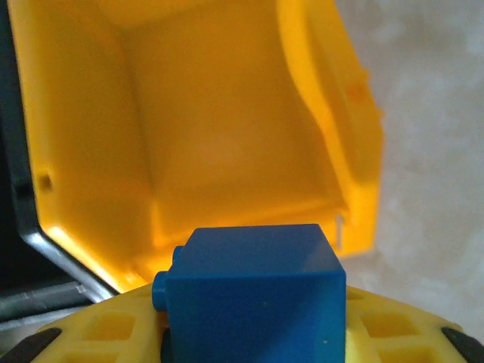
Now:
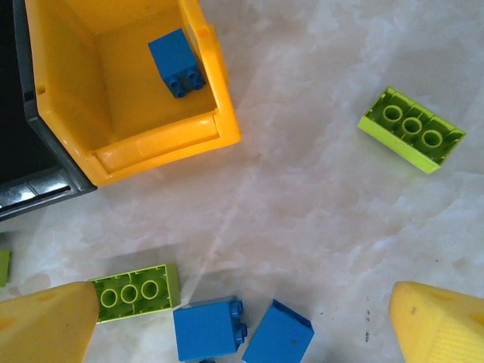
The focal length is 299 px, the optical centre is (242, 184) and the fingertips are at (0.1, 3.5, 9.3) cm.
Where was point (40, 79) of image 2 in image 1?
[41, 160]
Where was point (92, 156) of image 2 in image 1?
[132, 272]
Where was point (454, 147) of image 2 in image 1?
out of view
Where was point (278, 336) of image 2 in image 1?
out of view
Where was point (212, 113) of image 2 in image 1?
[338, 213]
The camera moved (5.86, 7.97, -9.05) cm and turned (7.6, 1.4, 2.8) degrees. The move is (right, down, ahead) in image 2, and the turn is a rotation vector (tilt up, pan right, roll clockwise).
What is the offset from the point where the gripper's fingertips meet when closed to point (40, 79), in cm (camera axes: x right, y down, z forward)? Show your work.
In image 1: (41, 160)
Lens distortion: small
Corrected for the turn = (41, 160) rotated by (-7.6, -1.4, -2.8) degrees = (30, 210)
Parallax in y = 210 − 79 = 131 px
Pixels from centre = 210 − 184 = 26 px
Depth = (focal length × move down − pixels from centre × move ahead) ÷ parallax = (299 × 7.97 − 26 × (-9.05)) ÷ 131 = (2383.03 − (-235.3)) ÷ 131 = 2618.33 ÷ 131 = 20.0 cm
Right of the camera ≈ -13.7 cm
Down from the camera ≈ -7.2 cm
Offset = (right, down, depth) − fingertips = (-13.7, -7.2, 20.0) − (0.1, 3.5, 9.3) = (-13.8, -10.7, 10.7) cm
Between the fingers? no
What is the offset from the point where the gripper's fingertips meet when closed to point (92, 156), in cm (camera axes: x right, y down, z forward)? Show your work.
In image 1: (132, 272)
Lens distortion: small
Corrected for the turn = (132, 272) rotated by (-7.6, -1.4, -2.8) degrees = (123, 324)
Parallax in y = 324 − 156 = 168 px
Pixels from centre = 324 − 184 = 140 px
Depth = (focal length × move down − pixels from centre × move ahead) ÷ parallax = (299 × 7.97 − 140 × (-9.05)) ÷ 168 = (2383.03 − (-1267)) ÷ 168 = 3650.03 ÷ 168 = 21.7 cm
Right of the camera = (x − centre x) × depth ÷ focal length = (92 − 242) × 21.7 ÷ 299 = -10.9 cm
Down from the camera = (y − centre y) × depth ÷ focal length = (156 − 184) × 21.7 ÷ 299 = -2.0 cm
Offset = (right, down, depth) − fingertips = (-10.9, -2.0, 21.7) − (0.1, 3.5, 9.3) = (-11.0, -5.5, 12.4) cm
Between the fingers? no
